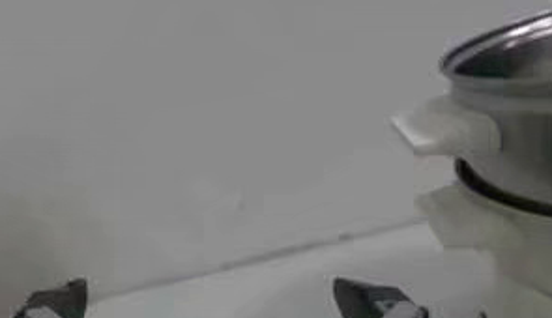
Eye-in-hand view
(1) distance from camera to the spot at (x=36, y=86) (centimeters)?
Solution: 67.1cm
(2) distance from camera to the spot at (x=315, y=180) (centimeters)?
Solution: 72.0cm
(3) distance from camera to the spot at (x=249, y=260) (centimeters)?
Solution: 73.8cm
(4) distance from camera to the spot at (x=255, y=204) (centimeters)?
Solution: 72.3cm
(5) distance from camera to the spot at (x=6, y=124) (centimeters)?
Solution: 67.9cm
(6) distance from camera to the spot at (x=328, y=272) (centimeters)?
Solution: 67.1cm
